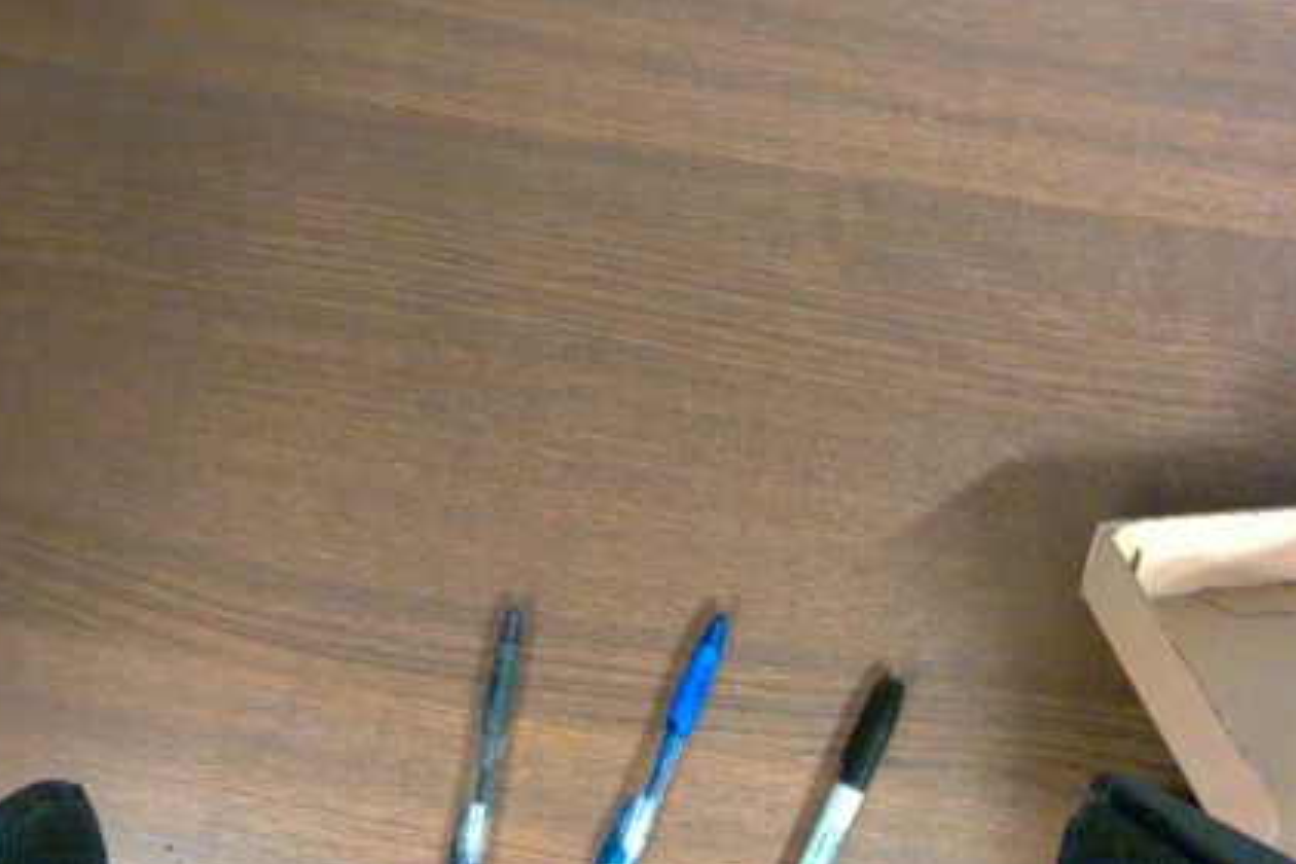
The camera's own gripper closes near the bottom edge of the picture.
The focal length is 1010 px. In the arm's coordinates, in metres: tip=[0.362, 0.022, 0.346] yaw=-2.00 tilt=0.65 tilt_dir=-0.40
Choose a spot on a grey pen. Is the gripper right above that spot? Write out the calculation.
Grey pen: at (473, 831)
Where the gripper would land: (606, 706)
Gap right in the image ~ -0.057 m
Gap up in the image ~ -0.054 m
Image right, in the arm's axes = (cos(yaw), sin(yaw)) = (cos(-2.00), sin(-2.00)) = (-0.416, -0.909)
Image up, in the arm's axes = (-sin(yaw), cos(yaw)) = (0.909, -0.416)
Move = gap right * image right + gap up * image up = -0.057 * (-0.416, -0.909) + (-0.054) * (0.909, -0.416) = (-0.025, 0.074) m
Target = tip + move = (0.362, 0.022) + (-0.025, 0.074) = (0.337, 0.096) m
Distance to move = sqrt((-0.025)**2 + 0.074**2) = 0.078 m
Lined up (within 0.02 m)? 0.078 >= 0.02, so no
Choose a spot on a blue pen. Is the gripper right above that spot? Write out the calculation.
Blue pen: at (624, 847)
Where the gripper would land: (606, 706)
Gap right in the image ~ 0.008 m
Gap up in the image ~ -0.059 m
Image right, in the arm's axes = (cos(yaw), sin(yaw)) = (cos(-2.00), sin(-2.00)) = (-0.416, -0.909)
Image up, in the arm's axes = (-sin(yaw), cos(yaw)) = (0.909, -0.416)
Move = gap right * image right + gap up * image up = 0.008 * (-0.416, -0.909) + (-0.059) * (0.909, -0.416) = (-0.057, 0.017) m
Target = tip + move = (0.362, 0.022) + (-0.057, 0.017) = (0.305, 0.039) m
Distance to move = sqrt((-0.057)**2 + 0.017**2) = 0.059 m
Lined up (within 0.02 m)? 0.059 >= 0.02, so no
